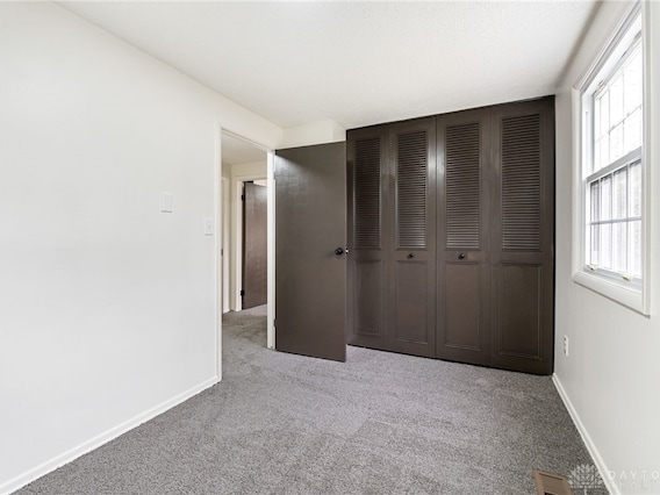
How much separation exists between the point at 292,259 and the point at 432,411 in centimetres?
174

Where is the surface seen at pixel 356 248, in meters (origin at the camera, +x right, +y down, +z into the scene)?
(0.26, 0.01, 3.34)

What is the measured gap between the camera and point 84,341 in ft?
5.52

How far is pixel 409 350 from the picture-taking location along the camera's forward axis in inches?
123

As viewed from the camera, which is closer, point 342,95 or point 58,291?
point 58,291

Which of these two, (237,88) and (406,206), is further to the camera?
(406,206)

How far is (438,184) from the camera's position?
117 inches

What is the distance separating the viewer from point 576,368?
1.97m

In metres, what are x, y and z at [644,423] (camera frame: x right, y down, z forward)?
(1.09, 0.61, 1.16)

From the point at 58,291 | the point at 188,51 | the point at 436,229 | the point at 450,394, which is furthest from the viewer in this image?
the point at 436,229

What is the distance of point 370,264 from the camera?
330 centimetres

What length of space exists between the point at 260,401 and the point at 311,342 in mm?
953

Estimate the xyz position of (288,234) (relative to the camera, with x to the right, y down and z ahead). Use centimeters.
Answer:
(-40, -13, 318)

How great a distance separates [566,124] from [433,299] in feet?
5.39

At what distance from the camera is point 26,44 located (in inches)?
57.5

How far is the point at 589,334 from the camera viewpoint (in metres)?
1.77

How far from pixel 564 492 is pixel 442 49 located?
7.49ft

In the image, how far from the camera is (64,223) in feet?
5.24

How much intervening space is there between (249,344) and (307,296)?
34.9 inches

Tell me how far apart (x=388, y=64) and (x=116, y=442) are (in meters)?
2.71

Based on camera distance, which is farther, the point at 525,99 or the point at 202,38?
the point at 525,99

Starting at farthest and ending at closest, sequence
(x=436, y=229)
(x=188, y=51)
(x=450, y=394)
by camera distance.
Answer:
(x=436, y=229) → (x=450, y=394) → (x=188, y=51)

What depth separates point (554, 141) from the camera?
2580 millimetres
